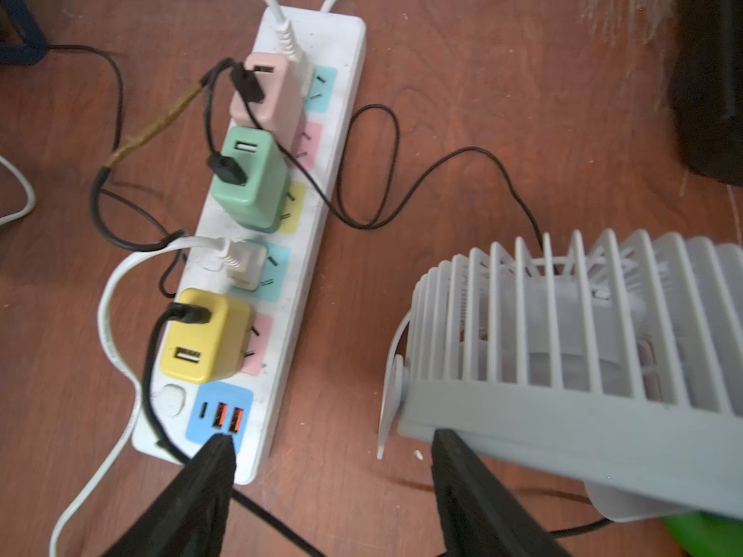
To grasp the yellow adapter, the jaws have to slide left.
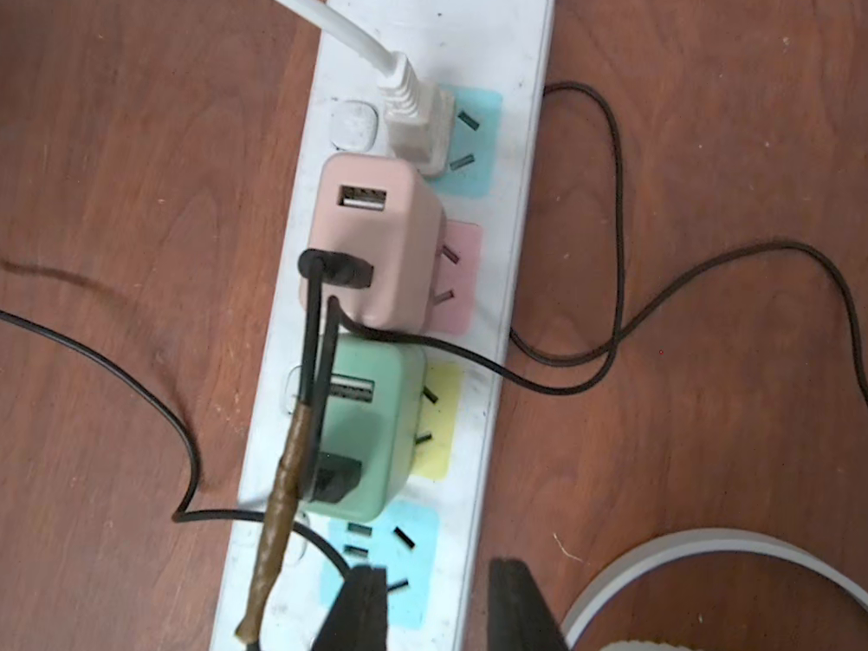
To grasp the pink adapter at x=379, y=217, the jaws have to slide left.
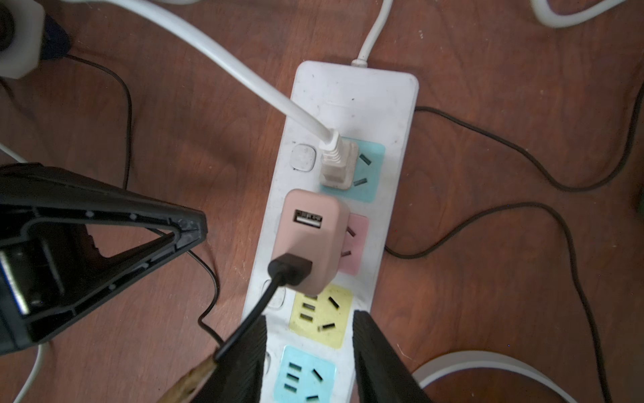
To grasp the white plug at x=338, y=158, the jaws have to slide right.
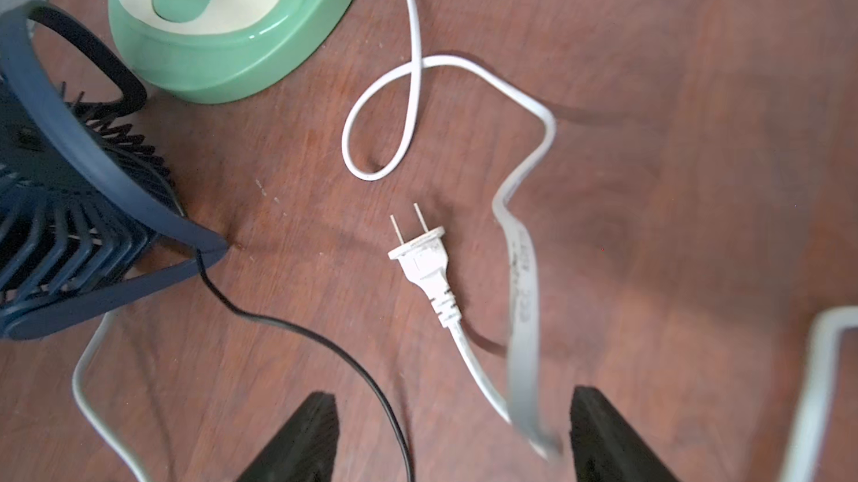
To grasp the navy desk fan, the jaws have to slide left.
